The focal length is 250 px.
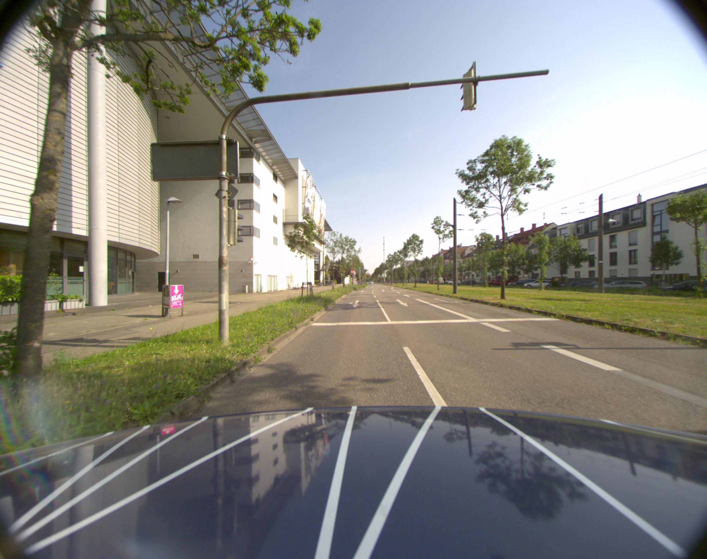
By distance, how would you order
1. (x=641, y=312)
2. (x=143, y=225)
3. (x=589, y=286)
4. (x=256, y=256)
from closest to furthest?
(x=641, y=312) → (x=143, y=225) → (x=256, y=256) → (x=589, y=286)

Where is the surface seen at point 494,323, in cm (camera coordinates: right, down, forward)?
(490, 144, 872)

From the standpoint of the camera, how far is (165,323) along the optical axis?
29.5ft

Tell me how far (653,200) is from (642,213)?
243cm

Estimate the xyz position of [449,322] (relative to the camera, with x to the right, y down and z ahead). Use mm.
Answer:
(3552, 1487, 9292)

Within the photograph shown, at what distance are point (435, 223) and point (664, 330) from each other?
21.4 m

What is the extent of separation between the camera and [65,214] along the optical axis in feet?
38.5

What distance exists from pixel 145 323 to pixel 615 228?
2317 inches

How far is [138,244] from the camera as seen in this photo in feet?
53.5

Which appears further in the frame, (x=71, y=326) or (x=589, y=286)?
(x=589, y=286)

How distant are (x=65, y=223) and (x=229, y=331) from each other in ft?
39.2

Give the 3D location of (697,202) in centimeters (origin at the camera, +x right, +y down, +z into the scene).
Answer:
(1944, -453, 1411)

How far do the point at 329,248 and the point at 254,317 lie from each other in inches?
681

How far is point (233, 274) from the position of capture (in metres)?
27.3

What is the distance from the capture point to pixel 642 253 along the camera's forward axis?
118ft

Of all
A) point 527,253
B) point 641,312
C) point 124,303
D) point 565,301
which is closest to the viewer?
point 641,312

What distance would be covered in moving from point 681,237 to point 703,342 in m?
43.5

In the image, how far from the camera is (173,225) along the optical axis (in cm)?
2763

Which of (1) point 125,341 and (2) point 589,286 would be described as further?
(2) point 589,286

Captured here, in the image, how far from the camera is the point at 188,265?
2759 cm

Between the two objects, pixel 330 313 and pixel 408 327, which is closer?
pixel 408 327

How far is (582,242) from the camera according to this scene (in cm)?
4593

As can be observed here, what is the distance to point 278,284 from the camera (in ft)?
114
